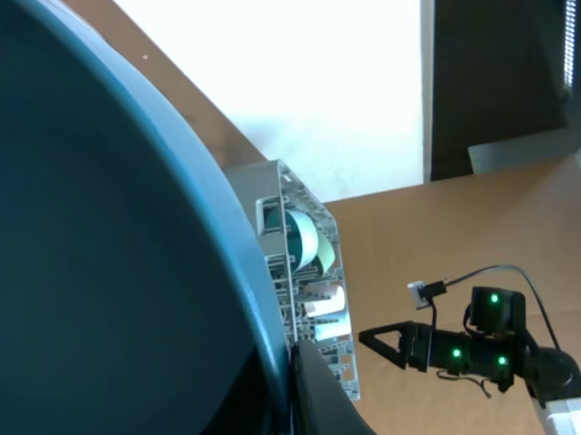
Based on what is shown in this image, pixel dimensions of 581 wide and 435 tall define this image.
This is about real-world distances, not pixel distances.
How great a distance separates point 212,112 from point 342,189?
572 mm

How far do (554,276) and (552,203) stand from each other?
7.58 inches

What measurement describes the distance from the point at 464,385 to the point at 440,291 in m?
0.569

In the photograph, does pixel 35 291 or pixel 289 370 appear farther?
pixel 35 291

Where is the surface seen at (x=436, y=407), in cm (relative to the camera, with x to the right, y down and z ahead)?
(38.2, 49.9, 104.9)

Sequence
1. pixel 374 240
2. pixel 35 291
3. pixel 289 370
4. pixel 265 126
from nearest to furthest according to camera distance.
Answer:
pixel 289 370 → pixel 35 291 → pixel 265 126 → pixel 374 240

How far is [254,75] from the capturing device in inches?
25.22

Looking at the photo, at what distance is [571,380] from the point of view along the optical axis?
50.3 centimetres

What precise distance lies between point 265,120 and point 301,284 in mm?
358

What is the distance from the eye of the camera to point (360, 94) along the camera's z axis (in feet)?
2.379

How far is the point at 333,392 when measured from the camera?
6.6cm

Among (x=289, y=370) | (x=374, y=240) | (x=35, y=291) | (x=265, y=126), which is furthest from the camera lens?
(x=374, y=240)

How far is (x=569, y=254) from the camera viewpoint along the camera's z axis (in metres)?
1.028

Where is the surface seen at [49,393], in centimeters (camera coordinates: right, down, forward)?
(-8.5, 6.2, 13.9)

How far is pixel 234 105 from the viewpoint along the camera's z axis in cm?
71.5

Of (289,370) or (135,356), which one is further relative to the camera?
(135,356)

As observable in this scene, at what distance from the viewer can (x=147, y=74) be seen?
514 mm

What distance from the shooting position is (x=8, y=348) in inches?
5.44

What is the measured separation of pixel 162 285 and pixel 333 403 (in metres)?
0.068

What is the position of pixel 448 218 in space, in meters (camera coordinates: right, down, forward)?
(0.446, 0.004, 1.139)

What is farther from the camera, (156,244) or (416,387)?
(416,387)

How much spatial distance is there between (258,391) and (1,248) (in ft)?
0.357

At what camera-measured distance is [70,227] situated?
0.118 metres
